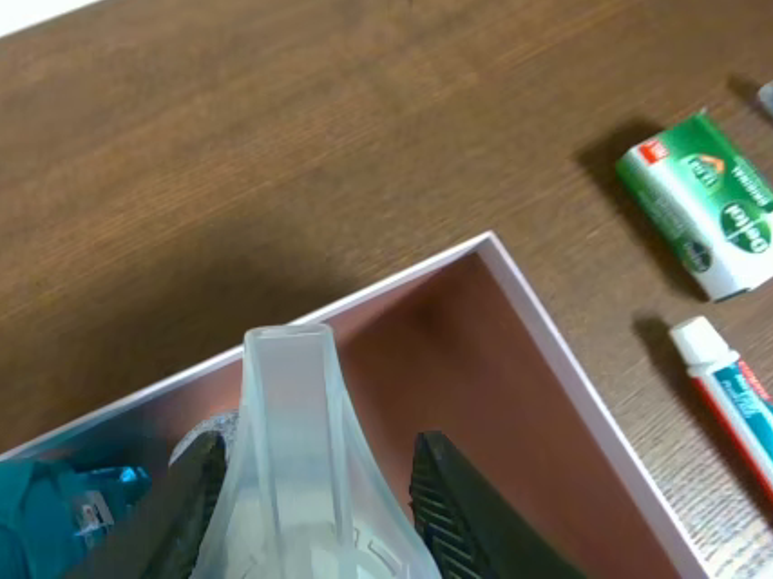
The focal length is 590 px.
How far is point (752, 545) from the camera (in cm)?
25.5
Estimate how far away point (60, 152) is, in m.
0.290
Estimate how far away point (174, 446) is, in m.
0.244
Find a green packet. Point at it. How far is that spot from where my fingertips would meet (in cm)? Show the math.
Where the fingertips would meet: at (321, 462), depth ~ 9.5 cm
Green packet: at (737, 236), depth ~ 28.0 cm
Ahead = object depth - fingertip depth = 28.0 - 9.5 = 18.5 cm
Right of the fingertips ~ 19.8 cm
Down from the fingertips ~ -4.3 cm
Distance = sqrt(ahead**2 + right**2 + down**2) = sqrt(18.5**2 + 19.8**2 + (-4.3)**2) = 27.4 cm
